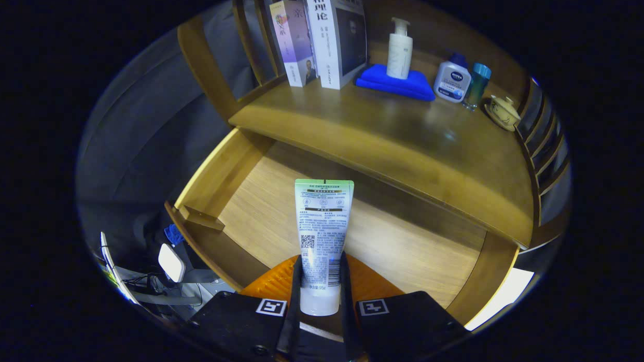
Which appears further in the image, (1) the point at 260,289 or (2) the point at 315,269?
(2) the point at 315,269

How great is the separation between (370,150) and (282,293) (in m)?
0.16

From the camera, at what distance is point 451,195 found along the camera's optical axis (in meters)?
0.13

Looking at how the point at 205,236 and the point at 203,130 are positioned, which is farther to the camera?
the point at 203,130

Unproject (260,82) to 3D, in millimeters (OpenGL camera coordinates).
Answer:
(-114, 213, -249)

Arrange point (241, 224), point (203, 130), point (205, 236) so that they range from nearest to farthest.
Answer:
point (205, 236) < point (241, 224) < point (203, 130)

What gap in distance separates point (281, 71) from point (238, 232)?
36.2cm

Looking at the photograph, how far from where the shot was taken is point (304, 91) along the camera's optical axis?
0.825 feet

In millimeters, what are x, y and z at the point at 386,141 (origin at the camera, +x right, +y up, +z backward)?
(72, 51, -176)

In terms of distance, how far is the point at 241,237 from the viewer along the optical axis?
25.2 centimetres

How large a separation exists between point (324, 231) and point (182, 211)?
9.09 inches

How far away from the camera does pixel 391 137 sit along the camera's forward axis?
0.18m

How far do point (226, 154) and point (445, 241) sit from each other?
39.4 centimetres

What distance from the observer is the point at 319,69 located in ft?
0.70

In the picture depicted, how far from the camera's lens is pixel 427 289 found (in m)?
0.17

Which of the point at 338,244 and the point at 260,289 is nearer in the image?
the point at 260,289

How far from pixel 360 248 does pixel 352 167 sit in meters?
0.14

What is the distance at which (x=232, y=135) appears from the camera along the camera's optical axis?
241mm

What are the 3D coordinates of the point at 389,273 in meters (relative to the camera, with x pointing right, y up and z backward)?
(0.099, -0.154, -0.198)

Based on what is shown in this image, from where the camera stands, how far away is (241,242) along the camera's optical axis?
0.25 meters

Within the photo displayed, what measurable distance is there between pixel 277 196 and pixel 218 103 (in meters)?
0.21

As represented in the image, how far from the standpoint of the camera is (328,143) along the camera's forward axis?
0.601 ft

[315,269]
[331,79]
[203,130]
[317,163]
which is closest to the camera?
[315,269]
